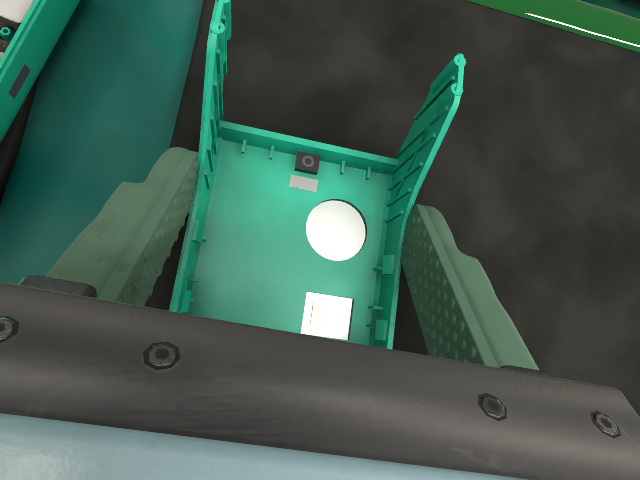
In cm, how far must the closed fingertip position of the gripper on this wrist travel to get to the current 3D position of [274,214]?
1.6

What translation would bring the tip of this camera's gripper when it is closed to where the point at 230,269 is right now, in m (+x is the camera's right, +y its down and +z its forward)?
(-0.028, 0.025, 0.003)

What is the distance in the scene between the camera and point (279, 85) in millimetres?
177

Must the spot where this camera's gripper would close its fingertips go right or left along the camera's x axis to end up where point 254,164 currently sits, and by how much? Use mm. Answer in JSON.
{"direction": "left", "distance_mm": 20}

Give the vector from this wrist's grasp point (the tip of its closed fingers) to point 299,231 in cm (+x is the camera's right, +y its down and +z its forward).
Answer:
(-0.3, 1.0, 1.1)

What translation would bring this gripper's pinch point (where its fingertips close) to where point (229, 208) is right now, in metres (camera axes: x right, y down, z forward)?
(-0.029, 0.002, 0.007)

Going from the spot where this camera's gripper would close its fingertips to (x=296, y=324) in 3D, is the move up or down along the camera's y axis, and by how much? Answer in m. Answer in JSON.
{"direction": "down", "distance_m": 0.045}

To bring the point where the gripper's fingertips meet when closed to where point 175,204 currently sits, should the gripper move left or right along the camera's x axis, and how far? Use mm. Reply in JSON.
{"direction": "left", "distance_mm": 35}

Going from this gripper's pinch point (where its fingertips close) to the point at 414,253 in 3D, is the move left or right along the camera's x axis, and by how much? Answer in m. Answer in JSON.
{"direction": "right", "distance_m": 0.038}

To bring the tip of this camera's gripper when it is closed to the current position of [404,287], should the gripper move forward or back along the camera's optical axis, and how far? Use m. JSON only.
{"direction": "forward", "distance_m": 0.021}

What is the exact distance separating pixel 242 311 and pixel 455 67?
109mm

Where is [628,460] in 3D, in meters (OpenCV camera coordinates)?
(0.047, 0.034, 0.064)

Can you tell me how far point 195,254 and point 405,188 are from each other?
81mm

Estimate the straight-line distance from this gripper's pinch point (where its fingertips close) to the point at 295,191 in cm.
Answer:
1.5

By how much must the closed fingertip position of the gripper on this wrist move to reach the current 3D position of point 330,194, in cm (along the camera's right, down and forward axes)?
(1.0, -0.5, 1.6)

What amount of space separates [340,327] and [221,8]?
0.374 feet

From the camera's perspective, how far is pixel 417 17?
19.7 cm

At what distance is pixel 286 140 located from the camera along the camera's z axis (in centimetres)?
16.2

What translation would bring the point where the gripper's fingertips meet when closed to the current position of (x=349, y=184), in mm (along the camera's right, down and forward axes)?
(17, -9, 19)

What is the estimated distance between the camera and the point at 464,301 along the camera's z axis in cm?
11.0
